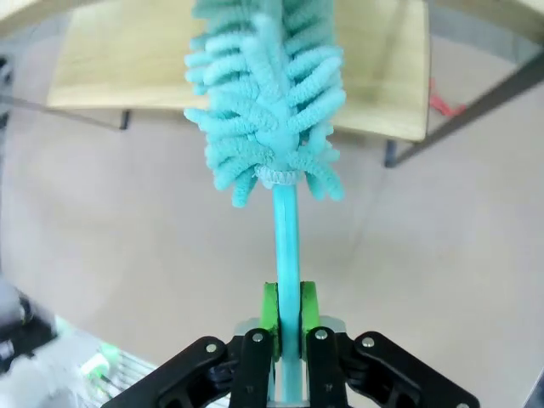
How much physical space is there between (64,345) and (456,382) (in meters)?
0.830

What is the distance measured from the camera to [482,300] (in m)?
0.349

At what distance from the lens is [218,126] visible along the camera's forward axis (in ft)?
0.365

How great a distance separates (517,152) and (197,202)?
46.5 centimetres

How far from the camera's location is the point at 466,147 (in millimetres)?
344

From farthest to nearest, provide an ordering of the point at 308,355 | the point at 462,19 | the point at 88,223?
the point at 88,223 > the point at 462,19 > the point at 308,355

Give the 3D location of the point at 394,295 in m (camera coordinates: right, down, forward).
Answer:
(0.165, 0.112, 0.376)

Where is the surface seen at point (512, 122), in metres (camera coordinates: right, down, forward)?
(0.341, -0.125, 0.324)

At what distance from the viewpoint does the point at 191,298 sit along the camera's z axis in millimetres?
437

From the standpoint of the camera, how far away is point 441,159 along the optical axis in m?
0.353

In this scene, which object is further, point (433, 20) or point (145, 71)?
point (433, 20)

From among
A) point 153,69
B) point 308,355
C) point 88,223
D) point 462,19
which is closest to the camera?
point 308,355

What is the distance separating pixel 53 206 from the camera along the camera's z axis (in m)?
0.488

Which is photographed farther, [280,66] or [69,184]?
[69,184]

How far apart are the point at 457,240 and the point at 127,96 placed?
42.4 cm

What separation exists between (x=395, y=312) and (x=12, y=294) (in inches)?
98.08

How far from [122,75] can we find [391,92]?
0.246 metres

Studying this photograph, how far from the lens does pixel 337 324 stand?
11.3 centimetres

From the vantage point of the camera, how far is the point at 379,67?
0.694 feet

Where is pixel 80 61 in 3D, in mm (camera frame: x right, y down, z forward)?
(-214, -168, 267)

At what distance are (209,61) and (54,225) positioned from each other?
21.79 inches

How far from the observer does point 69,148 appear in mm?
470

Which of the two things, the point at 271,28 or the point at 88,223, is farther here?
the point at 88,223
